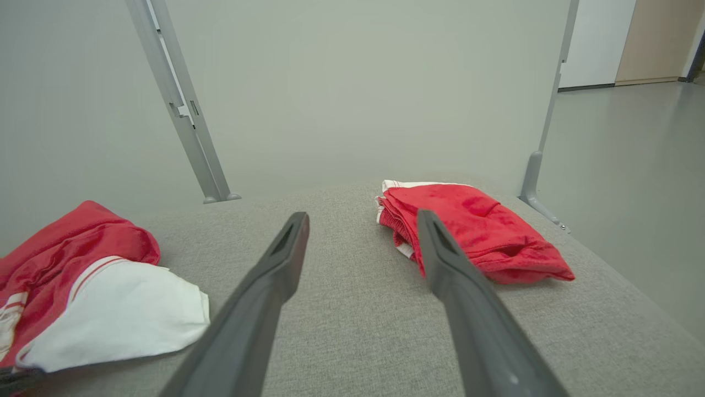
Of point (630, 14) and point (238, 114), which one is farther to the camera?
point (630, 14)

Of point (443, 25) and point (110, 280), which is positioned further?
point (443, 25)

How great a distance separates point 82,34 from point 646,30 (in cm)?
389.8

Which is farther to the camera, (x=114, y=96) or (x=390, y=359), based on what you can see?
(x=114, y=96)

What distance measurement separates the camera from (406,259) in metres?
0.297

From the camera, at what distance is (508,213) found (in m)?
0.309

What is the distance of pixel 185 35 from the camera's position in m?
0.595

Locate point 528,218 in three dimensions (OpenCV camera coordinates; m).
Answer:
(0.241, 0.028, 0.367)

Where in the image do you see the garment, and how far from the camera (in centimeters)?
(83, 275), 23.9 centimeters

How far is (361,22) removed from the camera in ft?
2.060

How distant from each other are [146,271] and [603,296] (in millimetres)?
433

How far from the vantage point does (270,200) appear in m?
0.452

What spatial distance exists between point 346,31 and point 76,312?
0.677 meters

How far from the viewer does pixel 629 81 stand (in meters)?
2.547

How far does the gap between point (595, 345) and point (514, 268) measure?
0.080m

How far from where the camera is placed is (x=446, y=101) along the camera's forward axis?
743 mm

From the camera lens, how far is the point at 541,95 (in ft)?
2.517

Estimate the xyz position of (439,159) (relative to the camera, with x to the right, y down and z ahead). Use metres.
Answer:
(0.266, -0.118, 0.822)
